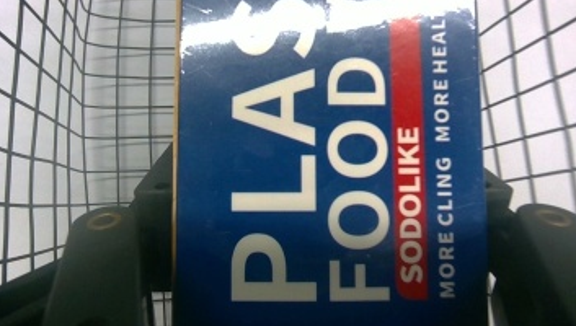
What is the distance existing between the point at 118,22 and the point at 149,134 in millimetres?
52

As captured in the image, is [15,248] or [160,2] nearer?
[15,248]

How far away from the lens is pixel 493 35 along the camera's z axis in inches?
6.78

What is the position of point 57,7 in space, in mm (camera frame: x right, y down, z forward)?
(-98, -66, 149)

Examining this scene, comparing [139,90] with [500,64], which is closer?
[139,90]

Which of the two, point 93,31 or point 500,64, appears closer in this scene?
point 93,31

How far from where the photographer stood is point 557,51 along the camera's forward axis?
17.5 cm

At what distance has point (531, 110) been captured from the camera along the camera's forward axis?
0.169m

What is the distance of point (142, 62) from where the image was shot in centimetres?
15.0

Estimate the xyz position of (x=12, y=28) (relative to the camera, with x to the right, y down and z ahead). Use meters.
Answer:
(-0.114, -0.056, 0.145)

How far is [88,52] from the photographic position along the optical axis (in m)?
0.147

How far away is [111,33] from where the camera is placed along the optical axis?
15.0cm

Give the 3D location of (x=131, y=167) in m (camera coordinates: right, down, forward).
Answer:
(-0.064, 0.002, 0.143)

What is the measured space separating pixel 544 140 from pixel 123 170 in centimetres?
19.0

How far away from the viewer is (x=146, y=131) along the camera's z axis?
0.478 feet

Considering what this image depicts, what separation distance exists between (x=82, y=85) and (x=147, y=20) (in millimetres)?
39

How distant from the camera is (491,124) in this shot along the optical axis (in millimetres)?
165

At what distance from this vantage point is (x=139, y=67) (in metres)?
0.149

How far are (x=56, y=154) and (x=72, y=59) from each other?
0.040m

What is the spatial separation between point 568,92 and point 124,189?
21.0 centimetres

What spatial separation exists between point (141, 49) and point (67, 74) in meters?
0.031
